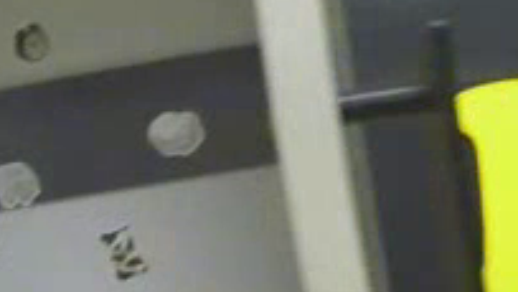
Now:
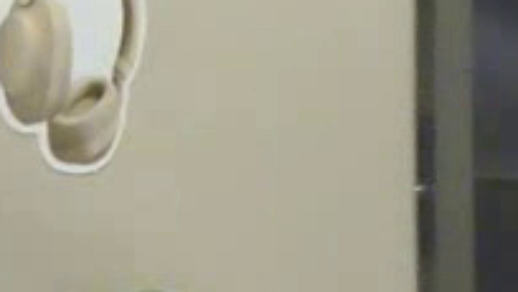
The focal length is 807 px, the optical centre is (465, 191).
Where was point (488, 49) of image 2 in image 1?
out of view
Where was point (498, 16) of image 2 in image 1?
out of view
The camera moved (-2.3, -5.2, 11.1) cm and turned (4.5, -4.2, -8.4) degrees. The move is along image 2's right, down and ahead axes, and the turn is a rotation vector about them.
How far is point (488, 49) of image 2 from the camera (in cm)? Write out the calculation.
Same point in image 1: out of view, so can't triangulate
Depth by eye ≈ 82.7 cm
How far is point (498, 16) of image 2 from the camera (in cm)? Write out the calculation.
Same point in image 1: out of view, so can't triangulate
Depth by eye ≈ 83.0 cm
